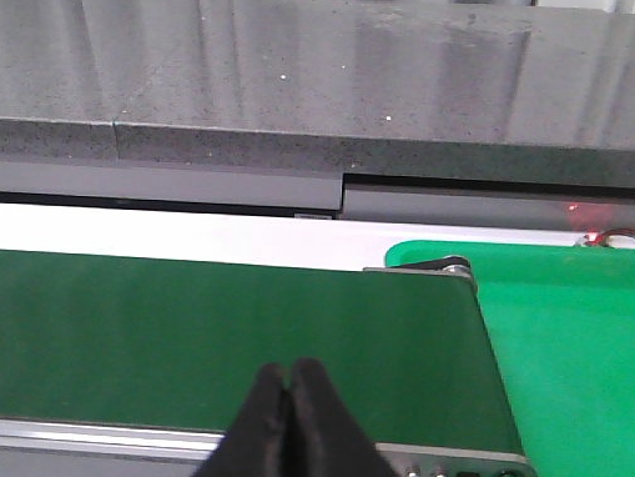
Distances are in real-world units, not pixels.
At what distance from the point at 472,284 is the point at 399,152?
19.5 cm

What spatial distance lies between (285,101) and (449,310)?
1.094 feet

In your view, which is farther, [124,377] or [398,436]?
[124,377]

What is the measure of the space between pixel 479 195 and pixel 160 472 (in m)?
0.414

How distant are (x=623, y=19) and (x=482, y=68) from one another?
41.7 centimetres

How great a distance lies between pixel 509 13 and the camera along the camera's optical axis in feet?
3.411

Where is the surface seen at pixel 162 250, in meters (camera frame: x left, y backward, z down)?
(0.145, -0.568, 0.011)

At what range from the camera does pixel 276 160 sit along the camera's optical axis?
1.961 ft

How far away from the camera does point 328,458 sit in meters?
0.079

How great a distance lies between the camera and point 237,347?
36.5 cm

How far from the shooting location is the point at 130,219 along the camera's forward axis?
611 mm

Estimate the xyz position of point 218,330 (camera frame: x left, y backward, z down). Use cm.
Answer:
(6.1, -37.7, 5.7)

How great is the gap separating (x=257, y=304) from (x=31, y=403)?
0.476 feet

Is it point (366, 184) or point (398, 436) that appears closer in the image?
point (398, 436)

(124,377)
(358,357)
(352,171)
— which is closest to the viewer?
(124,377)

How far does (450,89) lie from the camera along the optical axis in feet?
2.322

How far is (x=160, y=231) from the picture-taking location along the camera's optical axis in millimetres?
594

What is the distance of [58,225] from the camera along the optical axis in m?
0.597

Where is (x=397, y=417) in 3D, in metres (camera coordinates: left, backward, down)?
(-0.042, -0.326, 0.094)

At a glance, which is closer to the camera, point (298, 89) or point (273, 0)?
point (298, 89)

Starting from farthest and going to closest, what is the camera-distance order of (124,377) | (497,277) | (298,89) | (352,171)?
(298,89)
(352,171)
(497,277)
(124,377)

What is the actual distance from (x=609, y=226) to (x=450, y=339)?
0.337 meters

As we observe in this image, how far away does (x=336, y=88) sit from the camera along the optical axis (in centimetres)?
69.5
